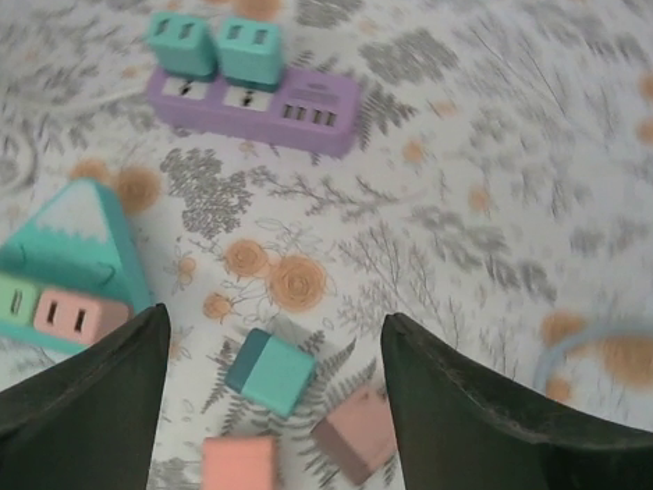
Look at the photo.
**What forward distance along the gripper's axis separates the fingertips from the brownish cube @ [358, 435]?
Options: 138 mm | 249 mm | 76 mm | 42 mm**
42 mm

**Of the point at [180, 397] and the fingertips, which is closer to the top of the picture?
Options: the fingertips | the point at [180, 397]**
the fingertips

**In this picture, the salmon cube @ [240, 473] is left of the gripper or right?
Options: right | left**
left

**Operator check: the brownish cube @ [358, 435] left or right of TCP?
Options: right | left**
right

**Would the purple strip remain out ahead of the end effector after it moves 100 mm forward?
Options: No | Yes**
Yes

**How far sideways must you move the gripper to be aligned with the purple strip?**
7 mm to the left

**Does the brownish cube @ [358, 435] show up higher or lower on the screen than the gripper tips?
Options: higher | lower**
lower

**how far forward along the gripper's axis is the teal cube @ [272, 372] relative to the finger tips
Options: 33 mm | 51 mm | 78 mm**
78 mm

